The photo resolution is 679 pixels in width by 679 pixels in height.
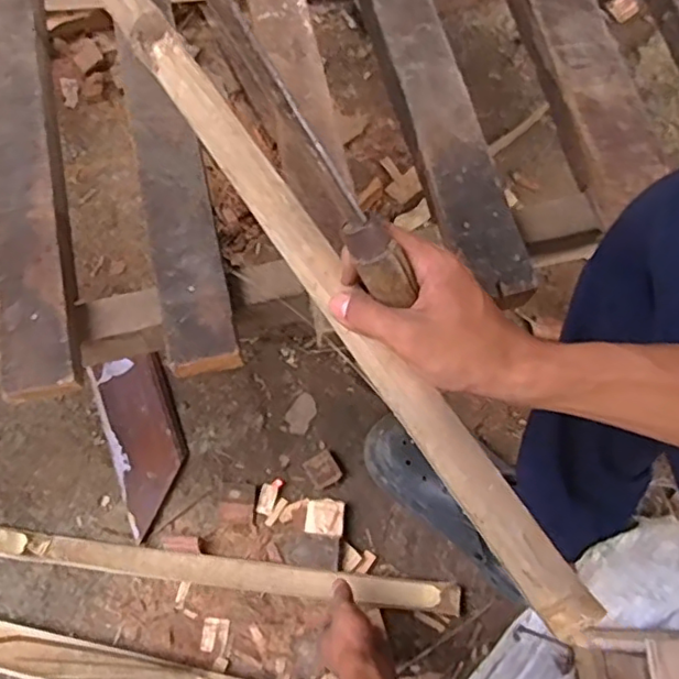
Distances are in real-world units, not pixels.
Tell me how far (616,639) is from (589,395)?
481mm

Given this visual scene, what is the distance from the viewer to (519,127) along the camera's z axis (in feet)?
3.30

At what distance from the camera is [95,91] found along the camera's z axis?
992mm

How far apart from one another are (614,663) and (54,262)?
2.300ft

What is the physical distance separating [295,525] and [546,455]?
0.34m

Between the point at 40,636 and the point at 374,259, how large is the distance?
2.080 ft

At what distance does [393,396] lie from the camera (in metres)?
0.41

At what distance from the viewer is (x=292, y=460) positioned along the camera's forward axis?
827mm

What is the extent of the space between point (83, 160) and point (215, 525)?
573 mm

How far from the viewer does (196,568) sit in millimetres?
757

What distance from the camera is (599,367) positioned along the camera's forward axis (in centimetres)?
37.6

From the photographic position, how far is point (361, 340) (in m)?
0.41

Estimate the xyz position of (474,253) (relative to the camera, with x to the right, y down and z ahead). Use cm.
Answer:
(11.0, -7.1, 56.0)

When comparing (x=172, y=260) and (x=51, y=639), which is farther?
(x=51, y=639)

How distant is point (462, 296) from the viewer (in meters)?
0.38

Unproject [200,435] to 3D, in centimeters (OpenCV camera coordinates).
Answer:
(-18.3, 12.5, 83.0)

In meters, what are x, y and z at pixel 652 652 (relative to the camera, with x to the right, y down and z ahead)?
(0.249, 0.253, 0.548)

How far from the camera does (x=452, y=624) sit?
77.5 centimetres

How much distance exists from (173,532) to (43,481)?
7.17 inches
